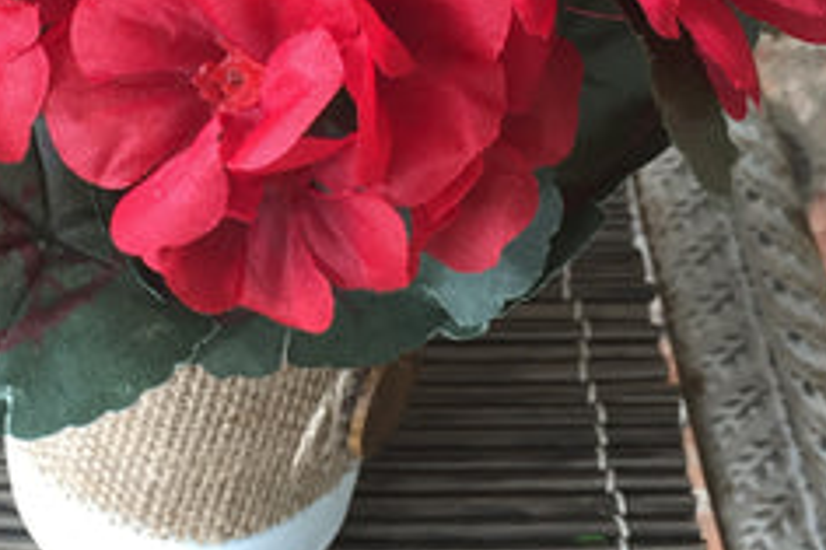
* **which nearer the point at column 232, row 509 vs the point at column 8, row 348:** the point at column 8, row 348
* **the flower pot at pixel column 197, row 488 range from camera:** 62 centimeters
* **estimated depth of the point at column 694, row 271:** 75 centimeters
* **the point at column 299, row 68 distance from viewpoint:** 47 centimeters
